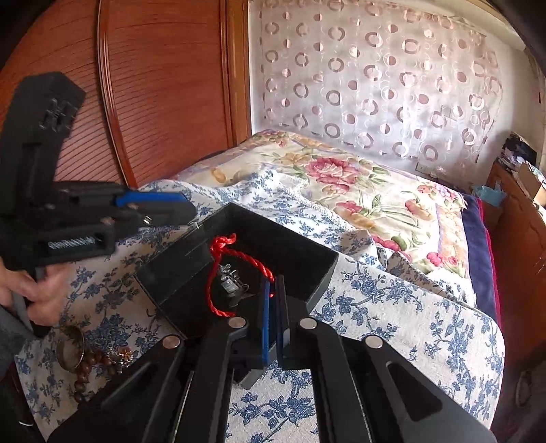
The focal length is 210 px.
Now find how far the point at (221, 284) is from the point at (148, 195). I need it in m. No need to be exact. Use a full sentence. From the point at (148, 195) to the point at (221, 284) it is 0.11 metres.
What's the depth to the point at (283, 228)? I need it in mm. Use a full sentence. In this image, the depth of the point at (283, 228) is roughly 189 millimetres.
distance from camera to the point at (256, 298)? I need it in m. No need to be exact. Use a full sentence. The range from the camera to the point at (256, 298) is 0.10 metres.
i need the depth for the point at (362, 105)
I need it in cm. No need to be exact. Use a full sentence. The camera is separated from the point at (362, 105) by 145 centimetres.
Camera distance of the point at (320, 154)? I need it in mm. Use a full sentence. The depth of the point at (320, 154) is 1127 millimetres.
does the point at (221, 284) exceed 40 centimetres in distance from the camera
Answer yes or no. No
